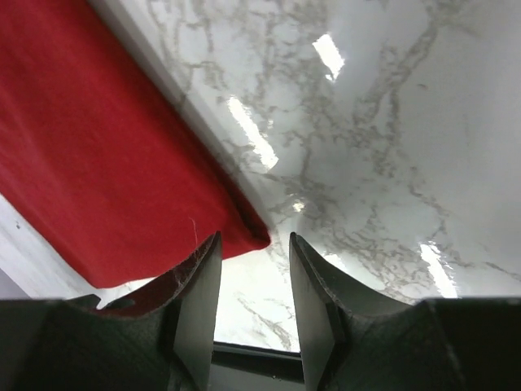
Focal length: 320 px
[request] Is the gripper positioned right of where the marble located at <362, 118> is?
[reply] No.
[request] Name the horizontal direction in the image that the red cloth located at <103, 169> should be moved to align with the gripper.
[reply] Right.
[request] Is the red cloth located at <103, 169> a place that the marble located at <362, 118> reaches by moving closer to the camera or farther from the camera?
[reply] Farther.
